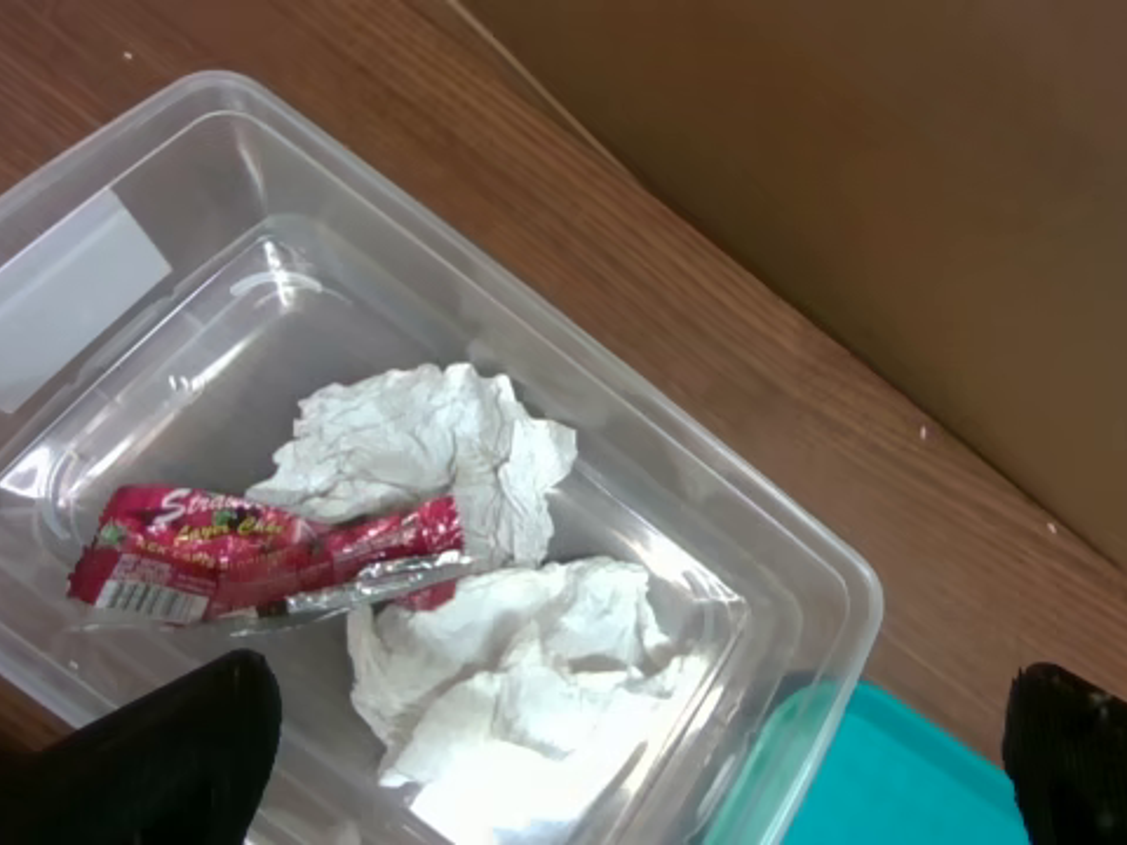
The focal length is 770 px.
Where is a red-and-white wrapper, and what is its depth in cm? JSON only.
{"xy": [203, 555], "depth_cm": 28.8}
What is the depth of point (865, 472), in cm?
41.8
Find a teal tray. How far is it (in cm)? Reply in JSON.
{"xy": [907, 789], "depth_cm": 37.2}
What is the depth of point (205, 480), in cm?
32.1
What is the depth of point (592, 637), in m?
0.331
